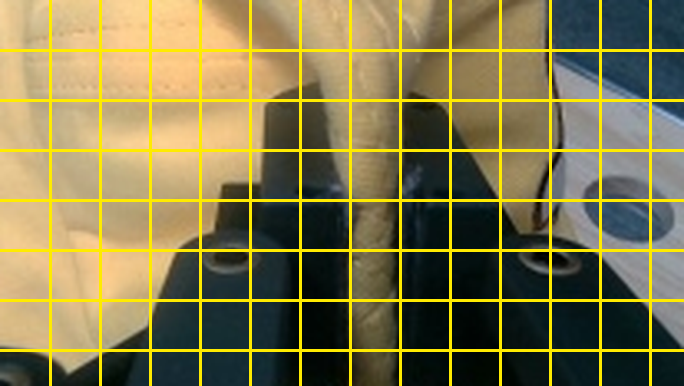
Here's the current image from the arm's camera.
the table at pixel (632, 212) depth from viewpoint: 455 millimeters
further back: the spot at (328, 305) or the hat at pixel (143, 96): The hat at pixel (143, 96)
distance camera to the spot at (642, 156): 470 millimeters
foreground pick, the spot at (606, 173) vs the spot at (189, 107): The spot at (189, 107)
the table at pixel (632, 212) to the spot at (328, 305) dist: 412 millimeters
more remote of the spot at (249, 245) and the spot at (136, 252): The spot at (136, 252)
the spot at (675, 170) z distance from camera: 462 millimeters
